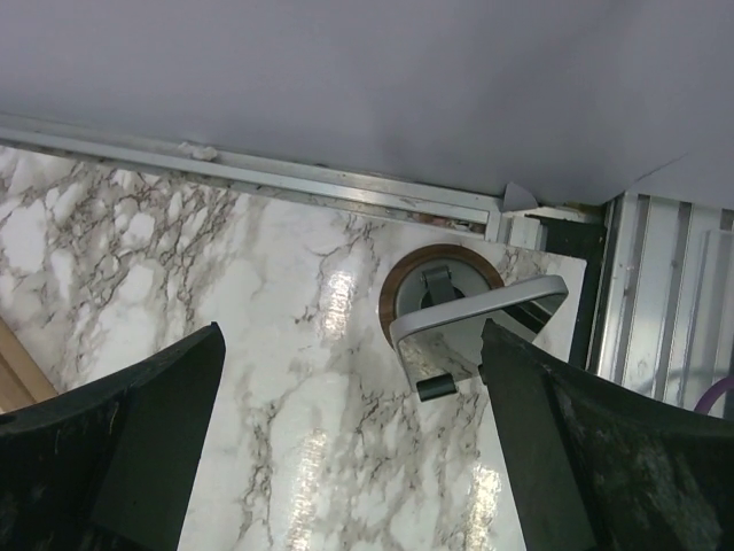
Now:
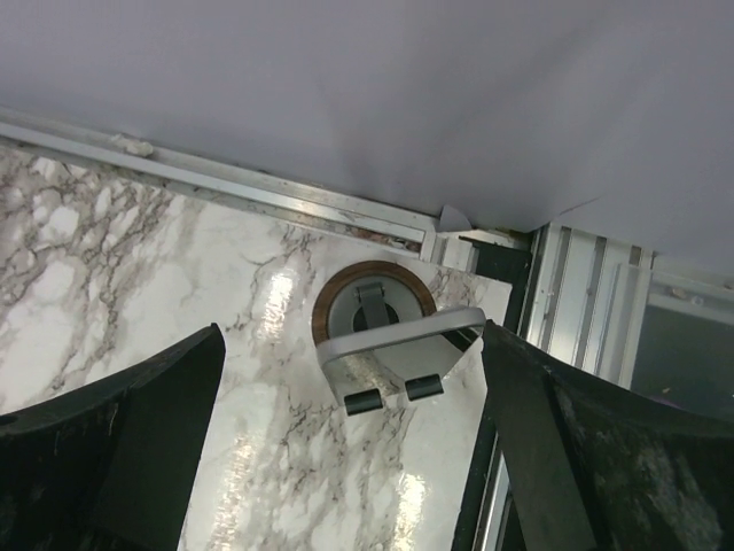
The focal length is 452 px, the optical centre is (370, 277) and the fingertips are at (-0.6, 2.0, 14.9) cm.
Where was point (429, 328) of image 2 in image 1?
[496, 302]
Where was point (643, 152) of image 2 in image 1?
out of view
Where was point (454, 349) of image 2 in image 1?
[527, 330]
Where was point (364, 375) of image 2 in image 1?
[435, 361]
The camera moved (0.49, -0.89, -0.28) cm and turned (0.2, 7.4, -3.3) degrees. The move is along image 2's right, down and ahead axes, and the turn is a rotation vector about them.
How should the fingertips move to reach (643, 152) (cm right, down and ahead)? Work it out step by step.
Same point in image 1: out of view, so can't triangulate
Depth by eye ≈ 21.5 cm
Right of the camera ≈ 13.2 cm
Down from the camera ≈ -6.1 cm
Offset = (right, down, depth) - fingertips = (13.2, -6.1, 21.5) - (-0.6, 2.0, 14.9) = (13.8, -8.1, 6.6) cm
Between the fingers? no
